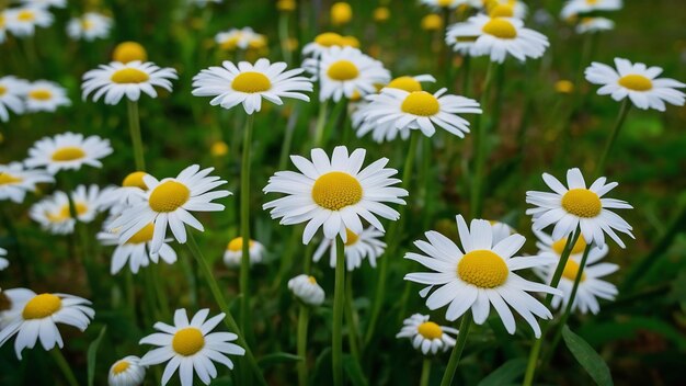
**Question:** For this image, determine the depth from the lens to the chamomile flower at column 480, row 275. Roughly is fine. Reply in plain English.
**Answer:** The camera is separated from the chamomile flower at column 480, row 275 by 26 cm.

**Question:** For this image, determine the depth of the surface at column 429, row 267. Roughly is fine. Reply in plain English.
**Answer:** The camera is separated from the surface at column 429, row 267 by 27 cm.

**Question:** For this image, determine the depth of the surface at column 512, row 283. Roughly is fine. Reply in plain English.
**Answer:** The camera is separated from the surface at column 512, row 283 by 27 cm.

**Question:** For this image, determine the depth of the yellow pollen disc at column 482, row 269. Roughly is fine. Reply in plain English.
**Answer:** The camera is separated from the yellow pollen disc at column 482, row 269 by 26 cm.

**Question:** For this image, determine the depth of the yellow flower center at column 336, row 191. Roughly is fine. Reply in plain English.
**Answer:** The camera is separated from the yellow flower center at column 336, row 191 by 28 cm.

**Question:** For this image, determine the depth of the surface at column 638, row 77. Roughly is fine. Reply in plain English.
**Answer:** The camera is separated from the surface at column 638, row 77 by 35 cm.

